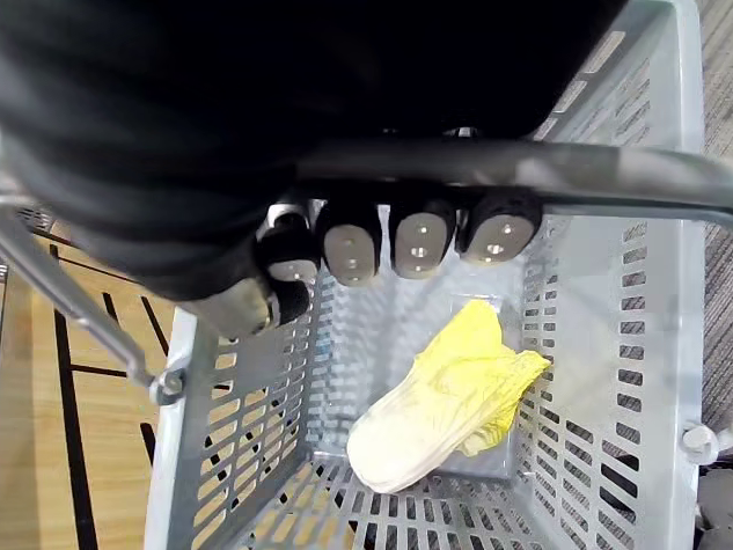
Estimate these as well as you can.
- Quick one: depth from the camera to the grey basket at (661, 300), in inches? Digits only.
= 6.6
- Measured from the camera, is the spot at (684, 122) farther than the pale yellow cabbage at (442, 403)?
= no
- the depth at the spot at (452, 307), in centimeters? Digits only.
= 35.6
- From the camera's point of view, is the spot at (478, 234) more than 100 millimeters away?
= no
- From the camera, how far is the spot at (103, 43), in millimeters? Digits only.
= 36
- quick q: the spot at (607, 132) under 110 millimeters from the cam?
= no
